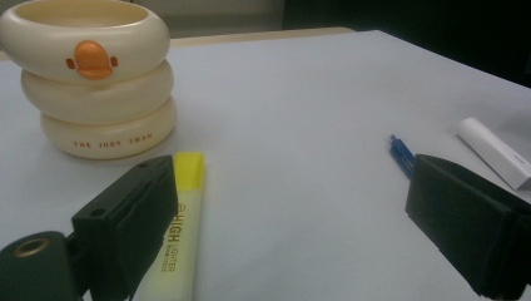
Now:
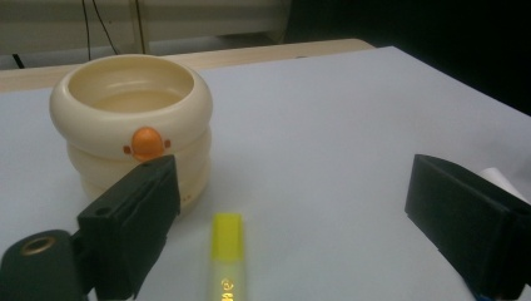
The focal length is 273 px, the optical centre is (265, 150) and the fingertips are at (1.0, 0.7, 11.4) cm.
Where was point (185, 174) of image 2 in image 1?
[144, 109]
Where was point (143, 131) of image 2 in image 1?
[86, 44]
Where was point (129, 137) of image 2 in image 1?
[71, 49]
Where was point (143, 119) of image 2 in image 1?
[86, 33]
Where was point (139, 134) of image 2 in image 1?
[82, 47]
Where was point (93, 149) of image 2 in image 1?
[38, 67]
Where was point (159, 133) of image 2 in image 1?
[104, 49]
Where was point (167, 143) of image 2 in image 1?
[113, 61]
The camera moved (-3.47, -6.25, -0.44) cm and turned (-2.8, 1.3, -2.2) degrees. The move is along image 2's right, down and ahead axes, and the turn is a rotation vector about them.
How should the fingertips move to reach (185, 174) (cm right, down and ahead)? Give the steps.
Same point in image 1: (144, 109)
Lens distortion: small
Without the rotation = (144, 109) rotated by (2.8, -1.3, 2.2) degrees = (137, 90)
Disparity in y = 90 - 174 = -84 px
Pixels from centre = 90 - 150 = -60 px
Depth = (focal length * move down - pixels from centre * move ahead) / disparity = (273 * (-6.25) - (-60) * (-0.44)) / (-84) = (-1706.25 - 26.4) / (-84) = -1732.65 / (-84) = 20.6 cm
Right of the camera = (x - centre x) * depth / focal length = (185 - 265) * 20.6 / 273 = -6.0 cm
Down from the camera = (y - centre y) * depth / focal length = (174 - 150) * 20.6 / 273 = 1.8 cm
From the fingertips = (right, down, depth) - fingertips = (-6.0, 1.8, 20.6) - (1.0, 0.7, 11.4) = (-7.0, 1.1, 9.2) cm
Between the fingers? no
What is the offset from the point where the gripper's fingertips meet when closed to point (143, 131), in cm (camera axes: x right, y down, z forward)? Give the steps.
Same point in image 1: (86, 44)
Lens distortion: small
Without the rotation = (86, 44) rotated by (2.8, -1.3, 2.2) degrees = (78, 19)
Disparity in y = 19 - 131 = -112 px
Pixels from centre = 19 - 150 = -131 px
Depth = (focal length * move down - pixels from centre * move ahead) / disparity = (273 * (-6.25) - (-131) * (-0.44)) / (-112) = (-1706.25 - 57.64) / (-112) = -1763.89 / (-112) = 15.7 cm
Right of the camera = (x - centre x) * depth / focal length = (143 - 265) * 15.7 / 273 = -7.0 cm
Down from the camera = (y - centre y) * depth / focal length = (131 - 150) * 15.7 / 273 = -1.1 cm
From the fingertips = (right, down, depth) - fingertips = (-7.0, -1.1, 15.7) - (1.0, 0.7, 11.4) = (-8.0, -1.8, 4.3) cm
Between the fingers? no
